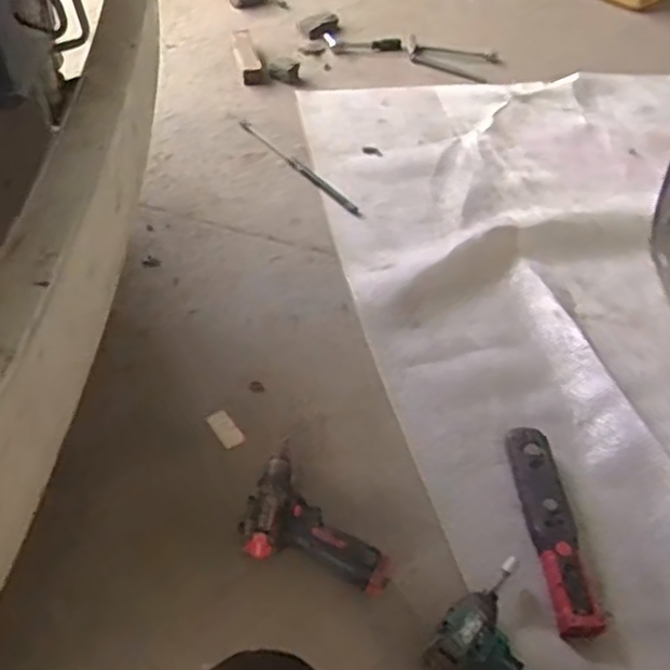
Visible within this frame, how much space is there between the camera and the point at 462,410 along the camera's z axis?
3.777 feet

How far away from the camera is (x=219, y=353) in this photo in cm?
115.7

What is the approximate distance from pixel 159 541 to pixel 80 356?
1.908 feet

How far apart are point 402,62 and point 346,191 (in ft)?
1.984

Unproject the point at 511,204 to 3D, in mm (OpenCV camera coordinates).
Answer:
(394, -293, 1568)

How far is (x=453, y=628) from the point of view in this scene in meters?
0.865

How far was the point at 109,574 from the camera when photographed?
3.068 ft

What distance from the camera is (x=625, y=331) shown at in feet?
4.309

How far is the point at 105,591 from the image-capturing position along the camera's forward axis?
0.923m

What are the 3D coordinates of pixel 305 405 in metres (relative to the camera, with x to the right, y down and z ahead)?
(-0.046, 0.109, 1.092)

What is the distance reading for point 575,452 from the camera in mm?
1112

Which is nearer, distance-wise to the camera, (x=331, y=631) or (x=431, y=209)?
(x=331, y=631)

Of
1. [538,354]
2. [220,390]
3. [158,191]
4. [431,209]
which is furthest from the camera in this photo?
[431,209]

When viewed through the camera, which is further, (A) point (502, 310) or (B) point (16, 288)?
(A) point (502, 310)

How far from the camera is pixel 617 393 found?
1137mm

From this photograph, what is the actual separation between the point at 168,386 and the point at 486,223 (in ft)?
2.369

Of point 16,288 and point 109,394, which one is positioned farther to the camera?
point 109,394

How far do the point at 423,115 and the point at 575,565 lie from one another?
3.530ft

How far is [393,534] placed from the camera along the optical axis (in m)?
0.989

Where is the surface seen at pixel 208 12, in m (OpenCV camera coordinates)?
(-0.357, -0.913, 1.916)

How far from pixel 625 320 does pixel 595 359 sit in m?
0.194

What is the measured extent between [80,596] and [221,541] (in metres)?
0.197

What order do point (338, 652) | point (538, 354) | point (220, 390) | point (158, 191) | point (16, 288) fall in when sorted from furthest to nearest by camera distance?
point (158, 191), point (538, 354), point (220, 390), point (338, 652), point (16, 288)
